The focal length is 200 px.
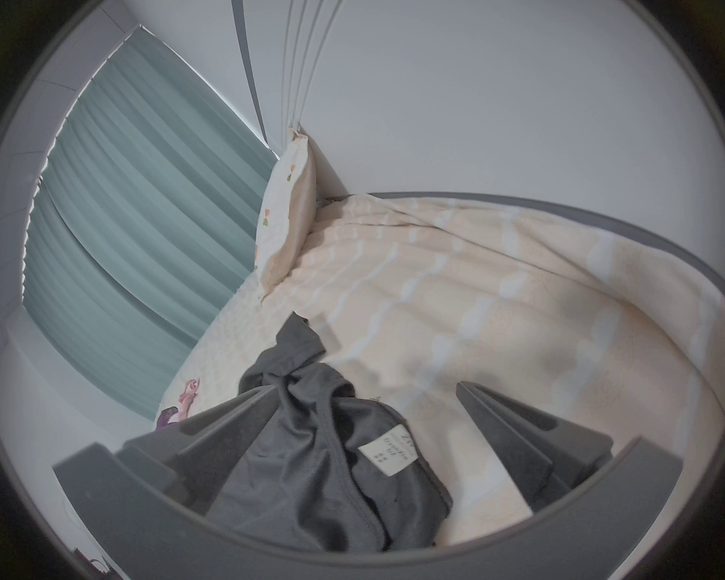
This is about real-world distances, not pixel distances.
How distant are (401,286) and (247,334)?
0.389m

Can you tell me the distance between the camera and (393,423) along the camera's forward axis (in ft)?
0.333

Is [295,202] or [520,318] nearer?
[520,318]

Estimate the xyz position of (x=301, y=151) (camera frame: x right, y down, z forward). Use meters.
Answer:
(-0.134, -0.310, 0.372)

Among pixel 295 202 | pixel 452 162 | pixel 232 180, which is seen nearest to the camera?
pixel 452 162

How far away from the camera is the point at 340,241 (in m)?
0.395

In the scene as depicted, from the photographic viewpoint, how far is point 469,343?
12.1cm

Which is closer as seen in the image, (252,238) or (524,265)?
(524,265)

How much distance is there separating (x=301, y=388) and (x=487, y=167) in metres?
0.256

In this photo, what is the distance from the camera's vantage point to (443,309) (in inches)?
6.04

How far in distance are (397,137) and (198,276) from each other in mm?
1619

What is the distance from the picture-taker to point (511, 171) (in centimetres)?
12.1

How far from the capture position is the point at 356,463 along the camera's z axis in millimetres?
104

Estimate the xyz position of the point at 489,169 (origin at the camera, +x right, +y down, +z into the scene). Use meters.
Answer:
(0.113, -0.107, 0.137)

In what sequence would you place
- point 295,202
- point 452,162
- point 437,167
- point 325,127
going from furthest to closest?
point 295,202 → point 325,127 → point 437,167 → point 452,162

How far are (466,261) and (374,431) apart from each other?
0.161m

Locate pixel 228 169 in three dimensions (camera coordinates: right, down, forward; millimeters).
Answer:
(-899, -816, 1030)

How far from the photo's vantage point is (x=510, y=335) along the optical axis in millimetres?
104

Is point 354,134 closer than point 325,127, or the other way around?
point 354,134

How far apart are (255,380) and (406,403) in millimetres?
188

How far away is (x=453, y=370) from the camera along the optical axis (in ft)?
0.386

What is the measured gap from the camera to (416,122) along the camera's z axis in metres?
0.153

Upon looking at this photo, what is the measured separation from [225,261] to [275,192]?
1.145 meters
